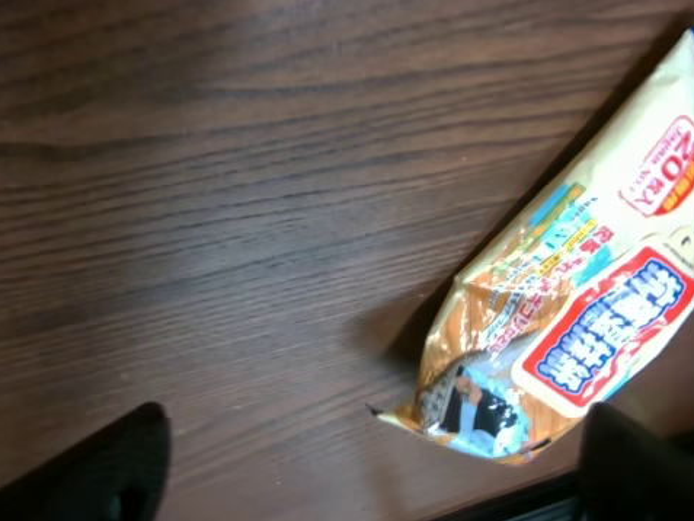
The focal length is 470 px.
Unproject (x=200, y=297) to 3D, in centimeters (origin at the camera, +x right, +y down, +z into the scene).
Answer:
(-6.2, 1.6, 20.2)

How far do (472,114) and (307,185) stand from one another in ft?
0.228

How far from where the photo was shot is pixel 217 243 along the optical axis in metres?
0.189

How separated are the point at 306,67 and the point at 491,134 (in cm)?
7.9

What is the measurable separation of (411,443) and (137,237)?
21.9 centimetres

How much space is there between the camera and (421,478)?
340 millimetres

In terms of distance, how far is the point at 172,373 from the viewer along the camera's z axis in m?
0.224

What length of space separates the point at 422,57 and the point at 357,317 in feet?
0.398

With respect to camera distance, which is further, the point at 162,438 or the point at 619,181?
the point at 619,181

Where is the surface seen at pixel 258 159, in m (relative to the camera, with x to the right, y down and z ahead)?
(-0.032, -0.037, 0.173)

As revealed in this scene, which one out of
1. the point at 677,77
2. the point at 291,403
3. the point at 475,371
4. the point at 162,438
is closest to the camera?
the point at 162,438

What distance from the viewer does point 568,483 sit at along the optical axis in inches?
15.92

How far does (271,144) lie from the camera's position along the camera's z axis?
0.560ft

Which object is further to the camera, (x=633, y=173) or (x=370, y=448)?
(x=370, y=448)

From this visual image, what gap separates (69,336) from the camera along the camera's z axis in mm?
199

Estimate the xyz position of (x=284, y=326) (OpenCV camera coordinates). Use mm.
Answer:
(-29, 31, 223)

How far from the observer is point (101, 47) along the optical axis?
0.465 ft

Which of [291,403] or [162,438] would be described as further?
[291,403]

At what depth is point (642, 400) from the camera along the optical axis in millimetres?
353

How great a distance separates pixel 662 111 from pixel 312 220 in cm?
15.0

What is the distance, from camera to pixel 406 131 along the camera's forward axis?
180 mm

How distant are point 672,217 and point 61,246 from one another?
0.831 ft

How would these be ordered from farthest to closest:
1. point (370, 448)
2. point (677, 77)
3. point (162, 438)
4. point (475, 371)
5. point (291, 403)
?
point (370, 448) → point (291, 403) → point (475, 371) → point (677, 77) → point (162, 438)
